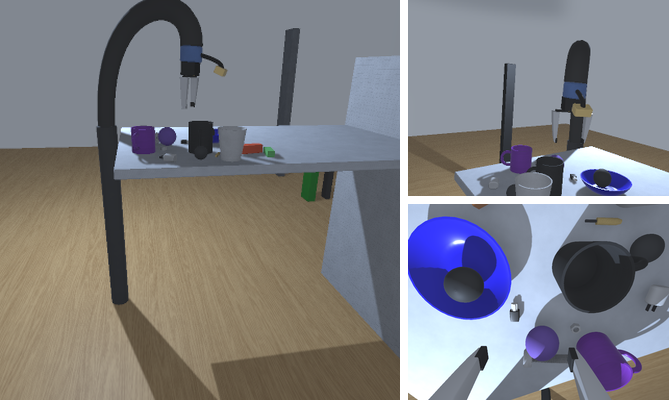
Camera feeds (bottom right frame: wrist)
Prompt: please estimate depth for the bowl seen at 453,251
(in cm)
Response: 22.4 cm.

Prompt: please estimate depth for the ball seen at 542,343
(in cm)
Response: 23.5 cm.

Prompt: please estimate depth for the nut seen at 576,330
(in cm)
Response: 29.1 cm.

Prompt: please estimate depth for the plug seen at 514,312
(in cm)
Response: 26.2 cm.

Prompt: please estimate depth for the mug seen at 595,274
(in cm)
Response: 23.8 cm.

